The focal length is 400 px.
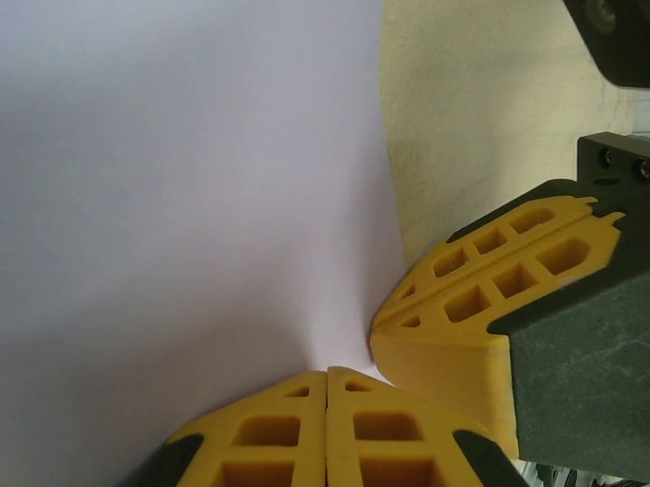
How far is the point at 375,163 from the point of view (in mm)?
101

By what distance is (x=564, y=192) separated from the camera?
11.2 cm

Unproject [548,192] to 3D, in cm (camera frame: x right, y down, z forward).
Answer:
(6.8, -1.4, 11.7)

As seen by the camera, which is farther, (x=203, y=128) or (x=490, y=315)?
(x=490, y=315)

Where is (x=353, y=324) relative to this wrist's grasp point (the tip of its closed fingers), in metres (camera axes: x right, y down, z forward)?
(0.008, -0.012, 0.010)

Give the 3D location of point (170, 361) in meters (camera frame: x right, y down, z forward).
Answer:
(-0.026, 0.021, 0.067)

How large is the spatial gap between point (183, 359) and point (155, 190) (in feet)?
0.10

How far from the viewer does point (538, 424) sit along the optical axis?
0.09 metres

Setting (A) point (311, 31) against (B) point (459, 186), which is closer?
(A) point (311, 31)

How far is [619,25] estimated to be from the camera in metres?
0.09

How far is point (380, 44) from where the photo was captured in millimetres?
96

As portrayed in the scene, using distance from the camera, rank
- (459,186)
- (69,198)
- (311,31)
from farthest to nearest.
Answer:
(459,186)
(311,31)
(69,198)

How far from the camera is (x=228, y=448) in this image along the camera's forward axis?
0.06 meters

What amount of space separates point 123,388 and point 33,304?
19 millimetres

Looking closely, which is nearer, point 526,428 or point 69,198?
point 69,198

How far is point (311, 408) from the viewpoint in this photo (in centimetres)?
7.2

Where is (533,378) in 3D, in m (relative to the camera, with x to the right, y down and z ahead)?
(0.046, 0.030, 0.084)

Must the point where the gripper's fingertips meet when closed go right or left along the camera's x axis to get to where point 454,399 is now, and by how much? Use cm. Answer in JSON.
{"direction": "right", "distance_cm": 3.2}

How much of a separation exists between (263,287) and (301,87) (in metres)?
0.04

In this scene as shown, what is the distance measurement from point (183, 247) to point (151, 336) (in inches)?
0.60

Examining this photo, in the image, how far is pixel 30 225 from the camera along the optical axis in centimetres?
5.0

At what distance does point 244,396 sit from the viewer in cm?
8.0

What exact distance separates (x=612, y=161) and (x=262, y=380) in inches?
4.70

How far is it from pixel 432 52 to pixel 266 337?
91 mm

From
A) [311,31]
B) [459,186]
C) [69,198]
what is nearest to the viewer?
[69,198]

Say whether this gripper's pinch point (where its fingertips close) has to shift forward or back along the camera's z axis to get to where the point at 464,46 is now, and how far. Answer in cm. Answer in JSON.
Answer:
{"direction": "forward", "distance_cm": 3.3}

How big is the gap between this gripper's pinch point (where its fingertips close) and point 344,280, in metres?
0.03
